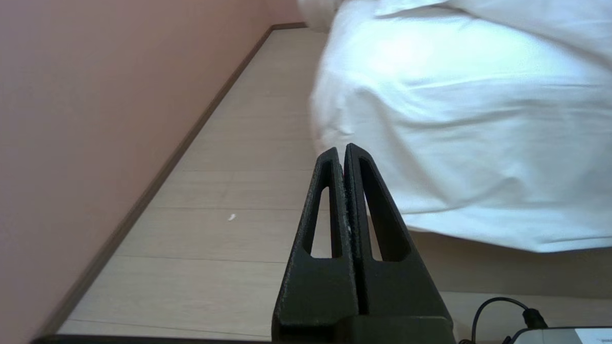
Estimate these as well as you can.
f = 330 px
Operator: depth of pixel x=118, y=89
Give it in mm.
Robot: approximately 1036mm
Operator: Checking: how far is pixel x=353, y=116 from pixel x=55, y=285 (mm)?
Robot: approximately 857mm
Operator: Can you tell if pixel x=132, y=77 is closer to the camera than pixel x=353, y=116? True or false?
Robot: false
Operator: How far away does pixel x=240, y=138 sit from the point where this was shot (mm)?
Robot: approximately 1399mm
Operator: Depth ordering question: pixel x=191, y=54 in front of pixel x=177, y=240 relative to the camera? True or false?
Robot: false
Operator: How far into the scene is pixel x=55, y=285, counting from the camera (mm)?
Robot: approximately 830mm
Operator: How far is pixel x=191, y=54 away from pixel x=240, y=138 (mm)?
Robot: approximately 429mm
